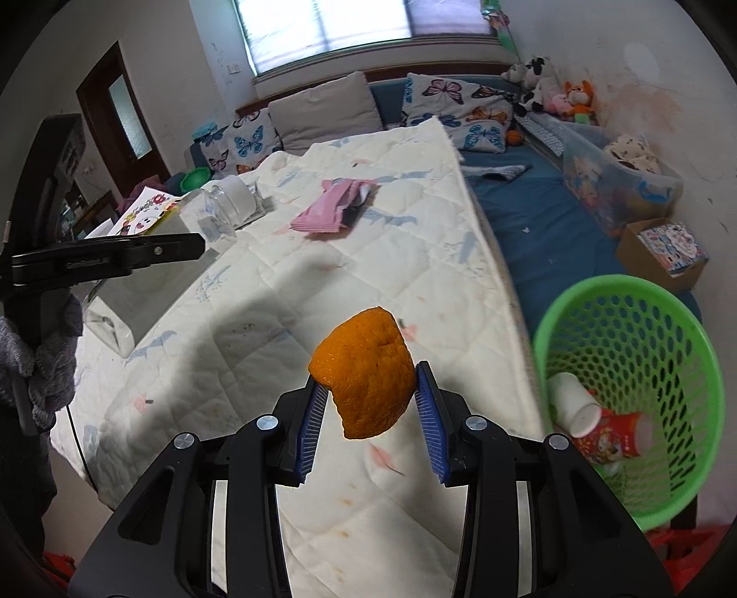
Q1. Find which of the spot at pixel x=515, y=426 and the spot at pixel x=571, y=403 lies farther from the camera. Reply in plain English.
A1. Of the pair the spot at pixel x=515, y=426 and the spot at pixel x=571, y=403, the one farther out is the spot at pixel x=571, y=403.

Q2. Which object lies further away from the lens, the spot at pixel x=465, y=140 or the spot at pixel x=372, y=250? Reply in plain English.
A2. Between the spot at pixel x=465, y=140 and the spot at pixel x=372, y=250, the object deeper in the scene is the spot at pixel x=465, y=140.

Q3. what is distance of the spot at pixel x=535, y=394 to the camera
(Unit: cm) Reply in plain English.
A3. From the lens, the spot at pixel x=535, y=394 is about 15.4 centimeters away.

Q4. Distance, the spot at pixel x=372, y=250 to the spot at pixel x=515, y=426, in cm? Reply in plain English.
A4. distance from the spot at pixel x=372, y=250 to the spot at pixel x=515, y=426 is roughly 20.3 centimeters

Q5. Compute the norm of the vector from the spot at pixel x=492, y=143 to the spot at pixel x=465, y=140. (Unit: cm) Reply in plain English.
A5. The vector from the spot at pixel x=492, y=143 to the spot at pixel x=465, y=140 has a length of 12.8 centimeters.

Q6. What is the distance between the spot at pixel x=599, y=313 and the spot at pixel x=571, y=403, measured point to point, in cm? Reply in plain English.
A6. The distance from the spot at pixel x=599, y=313 to the spot at pixel x=571, y=403 is 11.5 centimeters.

